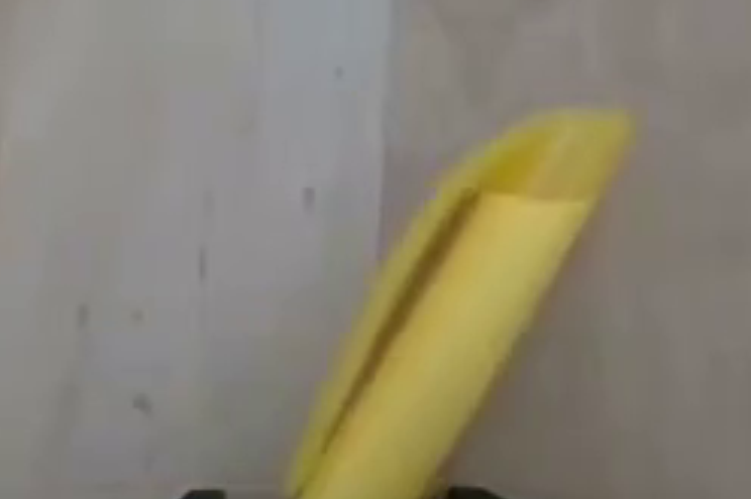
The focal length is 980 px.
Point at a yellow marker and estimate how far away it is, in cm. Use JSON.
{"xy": [489, 240], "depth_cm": 9.9}
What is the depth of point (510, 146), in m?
0.10
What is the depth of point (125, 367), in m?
0.11
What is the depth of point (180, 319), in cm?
11.1
